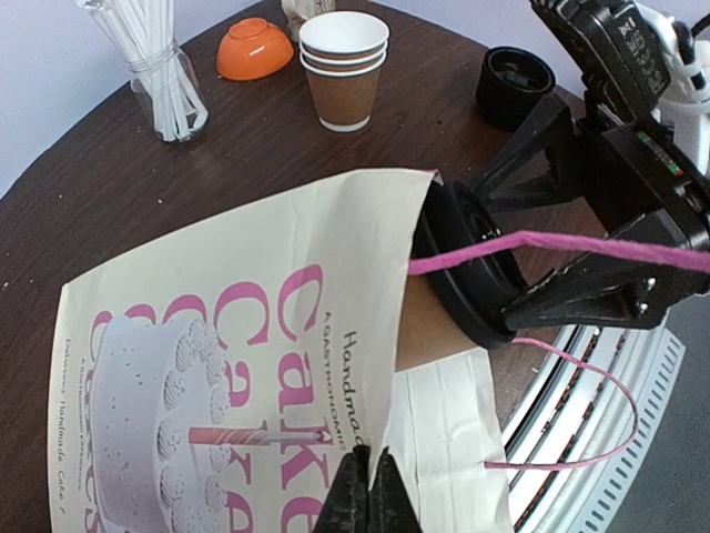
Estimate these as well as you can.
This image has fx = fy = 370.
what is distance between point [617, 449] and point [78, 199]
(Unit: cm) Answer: around 65.9 centimeters
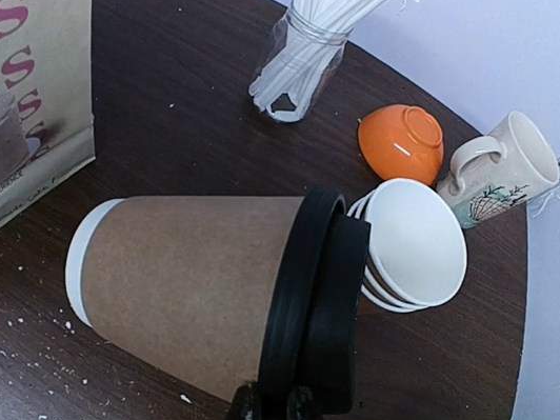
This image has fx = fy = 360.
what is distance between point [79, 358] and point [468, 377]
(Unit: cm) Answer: around 37.7 centimeters
